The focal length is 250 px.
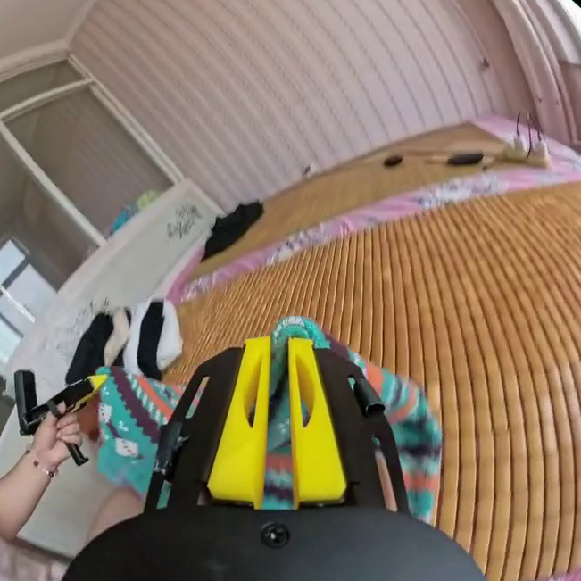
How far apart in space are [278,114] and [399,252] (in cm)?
148.8

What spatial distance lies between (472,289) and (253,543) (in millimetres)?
553

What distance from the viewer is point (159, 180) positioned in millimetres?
1877

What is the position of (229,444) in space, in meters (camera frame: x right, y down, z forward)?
(-0.018, 0.044, 0.062)

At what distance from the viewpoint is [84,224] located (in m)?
1.220

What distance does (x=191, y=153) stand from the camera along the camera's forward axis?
70.41 inches

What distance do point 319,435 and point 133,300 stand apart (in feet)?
5.137

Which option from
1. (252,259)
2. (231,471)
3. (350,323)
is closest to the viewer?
(231,471)

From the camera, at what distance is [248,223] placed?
1.609 m

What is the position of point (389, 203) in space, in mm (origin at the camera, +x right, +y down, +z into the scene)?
(362, -330, 875)

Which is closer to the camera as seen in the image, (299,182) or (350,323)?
(350,323)

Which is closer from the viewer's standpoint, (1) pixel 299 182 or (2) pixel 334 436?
(2) pixel 334 436

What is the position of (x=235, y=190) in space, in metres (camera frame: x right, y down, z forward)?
(-0.437, -0.827, 1.968)

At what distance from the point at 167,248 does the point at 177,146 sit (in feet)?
2.953

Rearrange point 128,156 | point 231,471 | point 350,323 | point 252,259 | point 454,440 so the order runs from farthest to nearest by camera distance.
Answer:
point 128,156 → point 252,259 → point 350,323 → point 454,440 → point 231,471

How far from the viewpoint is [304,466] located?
0.057 metres

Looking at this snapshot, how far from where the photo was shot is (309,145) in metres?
1.669

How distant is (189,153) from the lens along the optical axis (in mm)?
1794

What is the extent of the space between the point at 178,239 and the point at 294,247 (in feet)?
3.510

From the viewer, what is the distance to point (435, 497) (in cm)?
21.8

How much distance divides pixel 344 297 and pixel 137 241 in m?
1.425

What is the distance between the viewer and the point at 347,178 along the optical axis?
133.1 cm

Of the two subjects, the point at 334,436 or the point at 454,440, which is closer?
the point at 334,436
